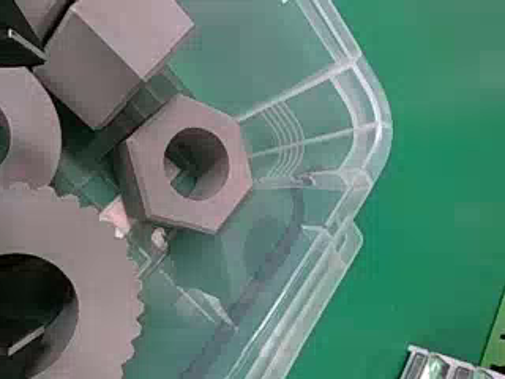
**Question:** how wide the gray block at (188, 127) is? In inches, please. No need to be exact. Answer in a sentence.
**Answer:** In reality, the gray block at (188, 127) is 4 in wide.

